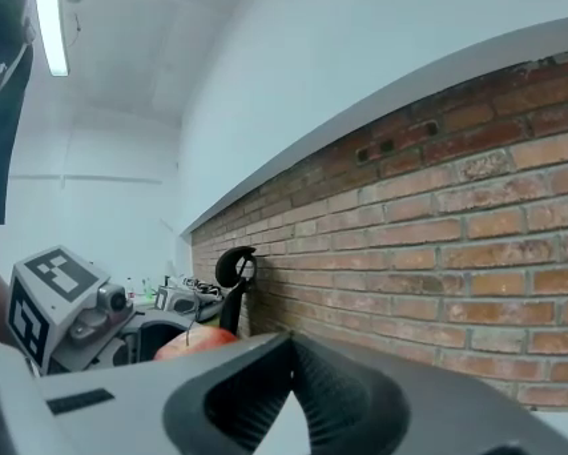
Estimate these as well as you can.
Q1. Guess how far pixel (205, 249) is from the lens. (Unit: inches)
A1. 65.9 in

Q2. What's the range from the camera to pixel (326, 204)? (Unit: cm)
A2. 60.3 cm

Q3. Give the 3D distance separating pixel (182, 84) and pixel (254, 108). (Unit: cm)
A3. 186.1 cm

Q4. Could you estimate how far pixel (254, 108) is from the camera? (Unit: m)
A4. 0.727 m

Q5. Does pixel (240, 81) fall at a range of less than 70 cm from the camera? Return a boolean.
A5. false

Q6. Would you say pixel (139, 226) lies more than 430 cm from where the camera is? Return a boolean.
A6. false

